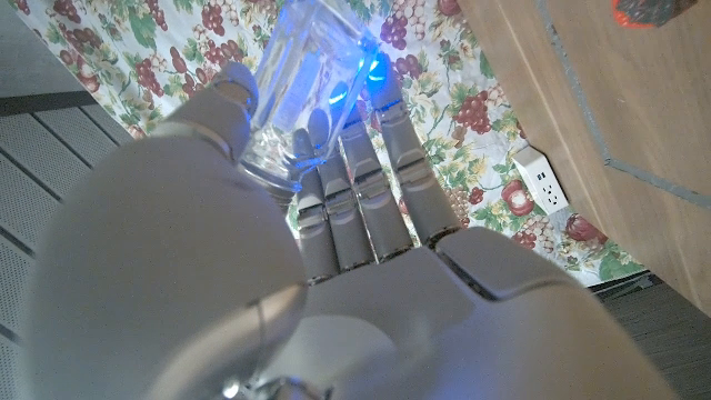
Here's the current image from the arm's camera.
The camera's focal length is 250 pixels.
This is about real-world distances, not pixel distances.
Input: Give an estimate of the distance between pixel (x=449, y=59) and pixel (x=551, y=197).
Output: 37.3 cm
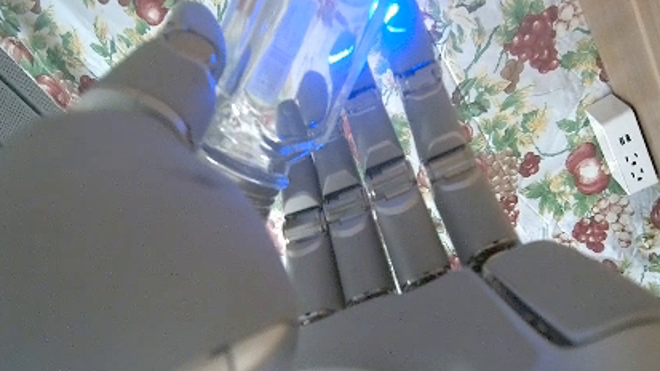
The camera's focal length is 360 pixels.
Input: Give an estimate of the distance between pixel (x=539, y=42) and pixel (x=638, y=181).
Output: 26.7 cm
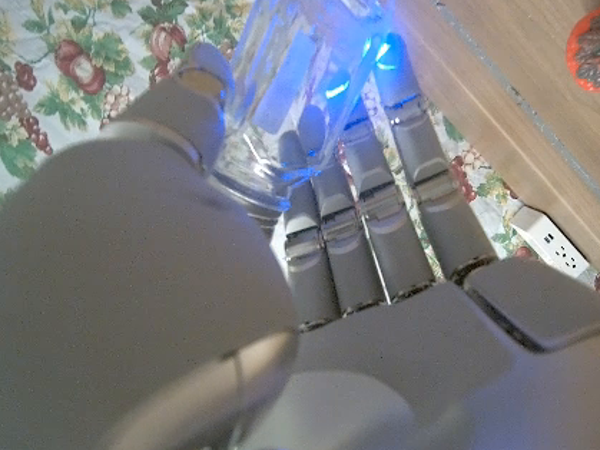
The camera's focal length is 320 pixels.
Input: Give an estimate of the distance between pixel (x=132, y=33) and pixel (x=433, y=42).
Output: 52.3 cm
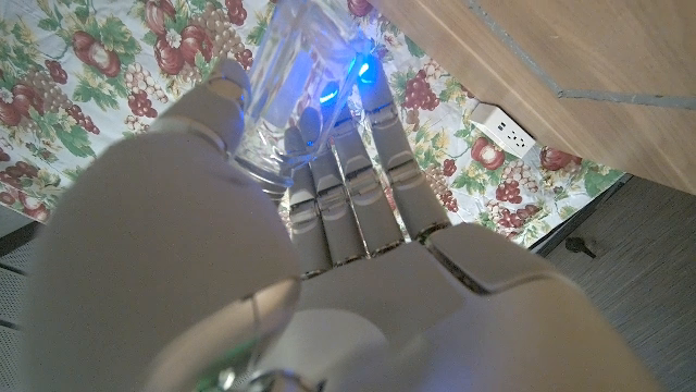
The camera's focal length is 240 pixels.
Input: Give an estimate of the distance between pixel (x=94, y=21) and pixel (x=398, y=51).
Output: 63.3 cm
